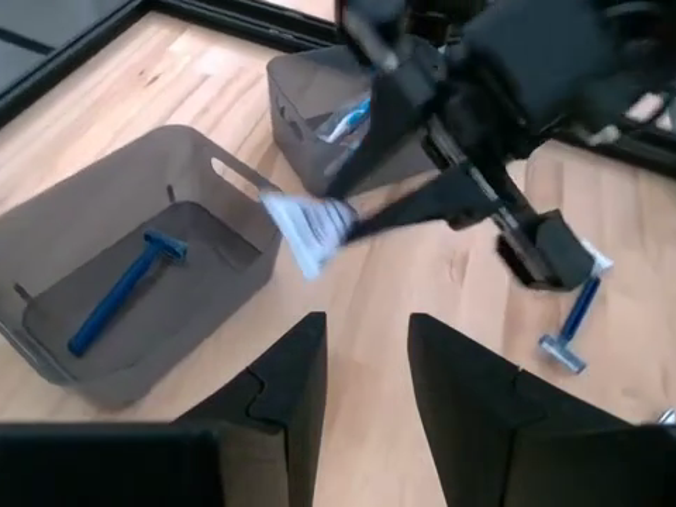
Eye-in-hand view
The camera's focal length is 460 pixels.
The camera sees point (397, 223) at a depth of 0.22 m.
Of the blue razor at (126, 292) and point (411, 73), the one with the larger depth is the blue razor at (126, 292).
Of the pair point (534, 306) and point (354, 482), the one farther out is point (534, 306).
As for point (661, 242) and point (541, 334), the farther away is point (661, 242).
The direct distance between point (661, 242) and the blue razor at (126, 292) works out to 0.54 m.
